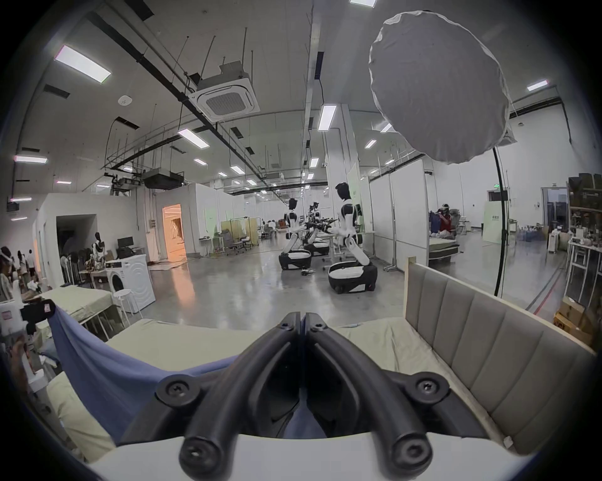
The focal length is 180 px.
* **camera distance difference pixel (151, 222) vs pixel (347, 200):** 353 centimeters
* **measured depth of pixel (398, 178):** 261 centimeters
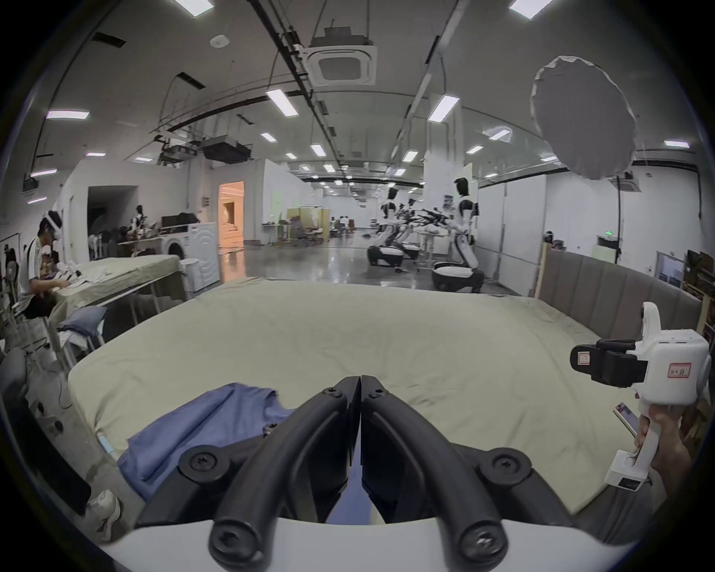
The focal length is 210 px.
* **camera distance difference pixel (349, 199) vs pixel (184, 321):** 699 centimeters
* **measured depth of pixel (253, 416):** 30 centimeters
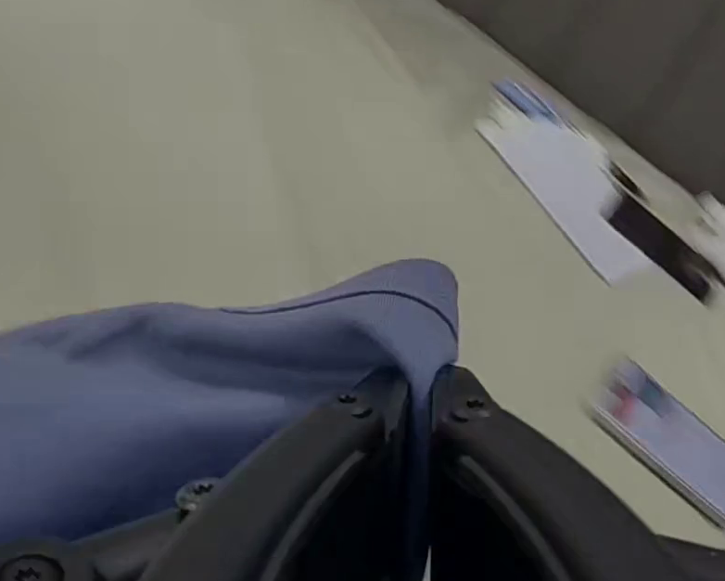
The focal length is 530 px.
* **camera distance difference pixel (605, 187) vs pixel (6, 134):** 25 centimeters
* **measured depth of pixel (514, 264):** 42 centimeters
